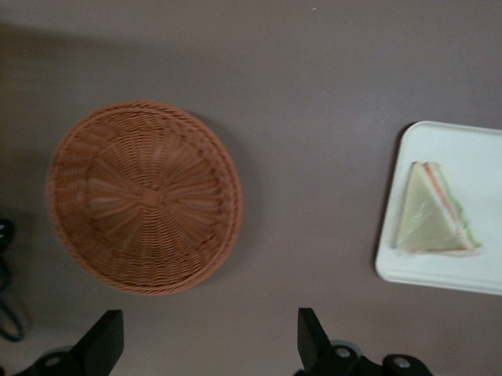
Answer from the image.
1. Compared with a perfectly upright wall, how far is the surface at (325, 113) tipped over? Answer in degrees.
90
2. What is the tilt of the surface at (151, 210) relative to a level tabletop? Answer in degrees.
1
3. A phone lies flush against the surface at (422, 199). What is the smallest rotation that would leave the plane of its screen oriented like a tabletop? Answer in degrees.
24
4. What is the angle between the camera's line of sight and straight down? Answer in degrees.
8
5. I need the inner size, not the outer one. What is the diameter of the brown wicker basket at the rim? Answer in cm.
27
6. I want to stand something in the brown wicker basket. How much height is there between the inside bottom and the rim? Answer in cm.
4
